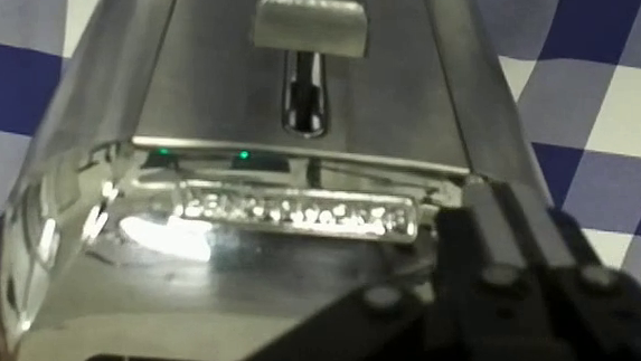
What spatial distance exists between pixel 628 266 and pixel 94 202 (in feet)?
1.042

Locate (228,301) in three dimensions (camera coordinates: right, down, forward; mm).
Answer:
(-19, 25, 172)

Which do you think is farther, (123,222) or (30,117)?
(30,117)

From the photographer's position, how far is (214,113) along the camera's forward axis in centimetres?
20.1

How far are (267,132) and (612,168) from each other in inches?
9.69

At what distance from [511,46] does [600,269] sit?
24.0 cm

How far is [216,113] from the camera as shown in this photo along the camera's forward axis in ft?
0.660

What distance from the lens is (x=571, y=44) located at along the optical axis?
35.5 centimetres

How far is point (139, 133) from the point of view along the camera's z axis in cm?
19.2

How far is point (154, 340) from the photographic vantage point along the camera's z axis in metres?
0.172

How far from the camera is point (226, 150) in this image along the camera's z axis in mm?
189

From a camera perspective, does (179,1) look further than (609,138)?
No

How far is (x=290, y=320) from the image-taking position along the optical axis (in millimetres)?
170

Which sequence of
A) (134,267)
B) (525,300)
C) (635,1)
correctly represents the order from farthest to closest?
(635,1) > (134,267) > (525,300)

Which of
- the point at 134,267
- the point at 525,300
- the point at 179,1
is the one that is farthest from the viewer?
the point at 179,1

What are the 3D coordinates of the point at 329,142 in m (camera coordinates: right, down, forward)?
(0.002, -0.009, 0.195)

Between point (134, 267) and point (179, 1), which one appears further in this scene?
point (179, 1)

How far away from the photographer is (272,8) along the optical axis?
0.202 meters

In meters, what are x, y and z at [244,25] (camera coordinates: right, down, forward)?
(-0.022, -0.046, 0.240)

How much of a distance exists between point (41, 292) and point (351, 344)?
0.088 metres

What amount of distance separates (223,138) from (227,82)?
0.026 metres

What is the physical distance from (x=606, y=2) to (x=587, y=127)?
0.199 ft

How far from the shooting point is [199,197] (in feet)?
0.599
